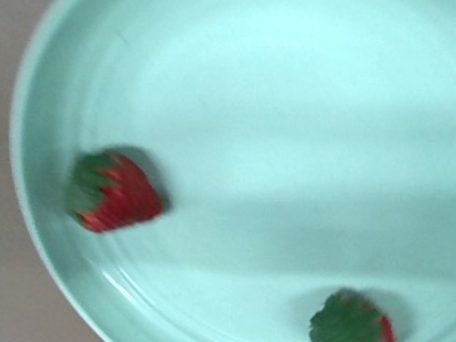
From which side should air be blown at the red strawberry at (111,194) to move it away from the photo's middle, right or left?
a) right b) left
a)

Which side of the image, right or left, is nearer to the red strawberry at (111,194)?
a) right b) left
b)

When sorting by increasing size, is it an error if the plate at (345,123) comes later than the red strawberry at (111,194)?
a) no b) yes
a)

